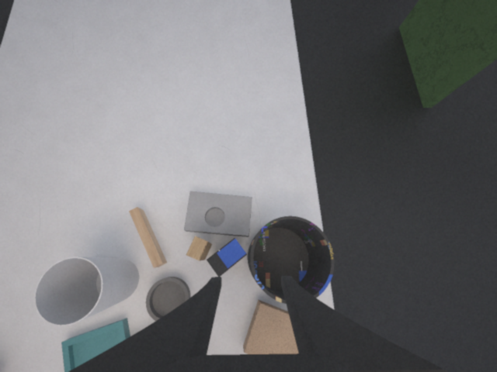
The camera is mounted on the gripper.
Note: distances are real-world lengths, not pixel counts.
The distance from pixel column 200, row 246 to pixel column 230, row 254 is 46 mm.
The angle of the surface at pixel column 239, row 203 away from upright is 90°.
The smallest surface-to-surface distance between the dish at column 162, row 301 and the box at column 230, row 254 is 47 mm.
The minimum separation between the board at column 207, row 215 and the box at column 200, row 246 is 9 mm.
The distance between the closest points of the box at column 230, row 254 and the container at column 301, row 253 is 4 mm.
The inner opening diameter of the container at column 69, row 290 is 58 mm.
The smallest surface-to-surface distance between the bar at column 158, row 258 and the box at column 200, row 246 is 38 mm.
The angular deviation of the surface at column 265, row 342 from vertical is 90°.
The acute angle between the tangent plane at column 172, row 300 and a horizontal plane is 0°.
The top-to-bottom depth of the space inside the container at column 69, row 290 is 99 mm.
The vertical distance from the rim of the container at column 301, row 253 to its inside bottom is 76 mm.
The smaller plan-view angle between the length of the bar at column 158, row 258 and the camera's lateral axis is 61°.
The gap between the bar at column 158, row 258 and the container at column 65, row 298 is 25 mm.
